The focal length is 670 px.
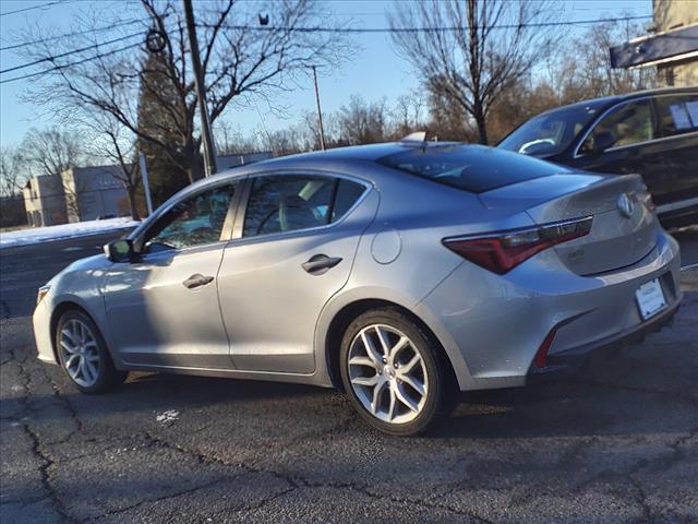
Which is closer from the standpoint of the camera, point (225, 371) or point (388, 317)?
point (388, 317)

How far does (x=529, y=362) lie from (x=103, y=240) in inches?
846

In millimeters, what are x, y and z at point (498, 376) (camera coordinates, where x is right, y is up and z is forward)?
(708, -538, 3178)

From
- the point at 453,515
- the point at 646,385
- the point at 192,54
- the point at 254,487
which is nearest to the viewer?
the point at 453,515

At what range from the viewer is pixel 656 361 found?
4.23 m

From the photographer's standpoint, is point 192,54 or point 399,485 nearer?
point 399,485

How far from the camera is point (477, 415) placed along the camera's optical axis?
12.3ft

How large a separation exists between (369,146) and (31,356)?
14.3 feet

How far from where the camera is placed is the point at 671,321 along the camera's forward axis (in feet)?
12.1

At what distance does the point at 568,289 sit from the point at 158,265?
2.65 meters

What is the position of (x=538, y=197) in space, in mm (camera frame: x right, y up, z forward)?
(931, 319, 3312)

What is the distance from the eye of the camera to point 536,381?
124 inches

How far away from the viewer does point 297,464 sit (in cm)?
346

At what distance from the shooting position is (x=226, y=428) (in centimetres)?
409

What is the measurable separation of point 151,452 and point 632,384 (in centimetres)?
282

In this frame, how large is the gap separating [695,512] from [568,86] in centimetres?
4768

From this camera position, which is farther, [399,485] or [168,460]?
[168,460]

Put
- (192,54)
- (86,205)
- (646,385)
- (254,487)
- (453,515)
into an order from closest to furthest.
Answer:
1. (453,515)
2. (254,487)
3. (646,385)
4. (192,54)
5. (86,205)

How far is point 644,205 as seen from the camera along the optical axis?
374cm

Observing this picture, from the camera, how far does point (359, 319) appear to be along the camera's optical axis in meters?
3.51

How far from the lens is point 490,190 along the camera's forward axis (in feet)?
11.3

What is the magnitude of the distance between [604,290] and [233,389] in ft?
8.99

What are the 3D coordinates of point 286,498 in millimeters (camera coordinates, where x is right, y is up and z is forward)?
(-289, -1090, 3105)
